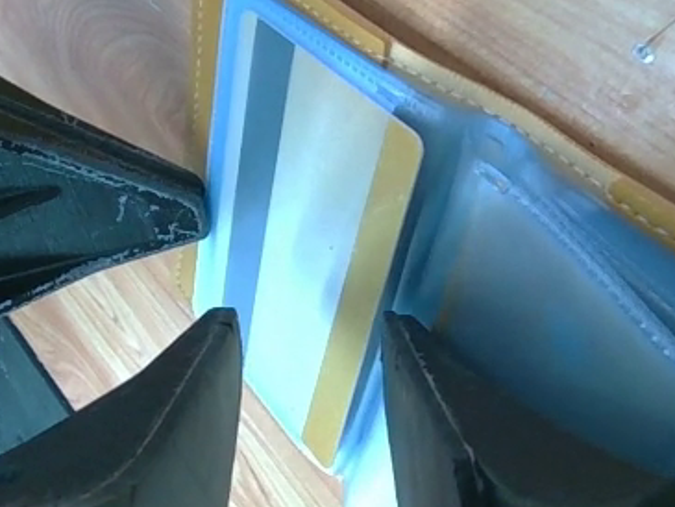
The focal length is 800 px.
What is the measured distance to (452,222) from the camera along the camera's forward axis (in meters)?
0.133

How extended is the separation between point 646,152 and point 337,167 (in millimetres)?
56

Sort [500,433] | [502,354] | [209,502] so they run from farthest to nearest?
[502,354]
[209,502]
[500,433]

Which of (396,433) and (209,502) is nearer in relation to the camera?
(209,502)

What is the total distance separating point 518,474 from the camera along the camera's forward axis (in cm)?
7.4

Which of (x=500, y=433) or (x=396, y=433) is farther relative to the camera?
(x=396, y=433)

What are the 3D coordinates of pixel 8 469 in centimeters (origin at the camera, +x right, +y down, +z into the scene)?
(-3.1, 2.0, 7.5)

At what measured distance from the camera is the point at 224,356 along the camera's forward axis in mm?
126

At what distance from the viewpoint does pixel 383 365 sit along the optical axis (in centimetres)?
14.7

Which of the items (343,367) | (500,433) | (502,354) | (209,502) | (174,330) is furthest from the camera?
(174,330)

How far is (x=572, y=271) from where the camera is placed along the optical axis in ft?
0.382

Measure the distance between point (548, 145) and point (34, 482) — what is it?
8.7 centimetres

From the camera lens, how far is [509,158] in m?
0.124

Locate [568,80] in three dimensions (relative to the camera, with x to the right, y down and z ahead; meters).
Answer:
(0.034, -0.026, 0.118)

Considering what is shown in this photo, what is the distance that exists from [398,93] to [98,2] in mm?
117

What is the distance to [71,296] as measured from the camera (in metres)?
0.293

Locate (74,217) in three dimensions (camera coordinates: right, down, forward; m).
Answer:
(-0.059, -0.008, 0.176)

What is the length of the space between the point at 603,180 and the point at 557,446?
4.9 centimetres

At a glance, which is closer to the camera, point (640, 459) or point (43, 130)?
point (640, 459)

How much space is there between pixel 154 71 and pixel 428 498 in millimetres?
136

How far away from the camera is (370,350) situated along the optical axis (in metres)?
0.154

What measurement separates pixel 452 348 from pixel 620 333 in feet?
0.111

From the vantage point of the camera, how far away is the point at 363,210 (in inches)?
5.67
